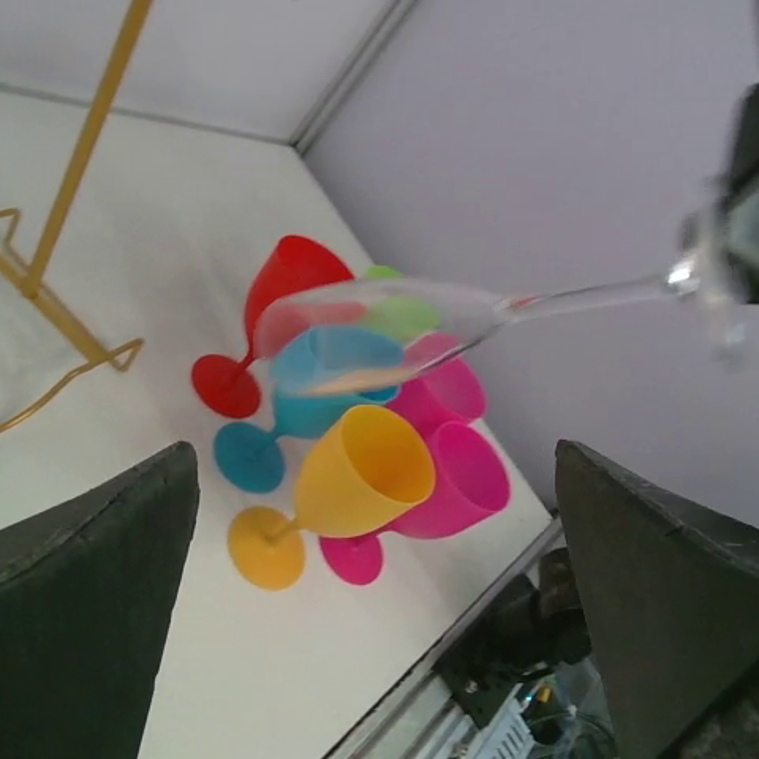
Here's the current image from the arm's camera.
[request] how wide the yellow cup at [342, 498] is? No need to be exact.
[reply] 7 centimeters
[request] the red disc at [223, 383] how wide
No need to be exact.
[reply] 5 centimeters
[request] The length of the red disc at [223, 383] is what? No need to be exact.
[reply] 8 centimeters
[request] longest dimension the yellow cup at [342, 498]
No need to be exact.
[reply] 11 centimeters
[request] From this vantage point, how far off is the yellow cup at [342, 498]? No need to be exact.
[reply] 42 centimeters
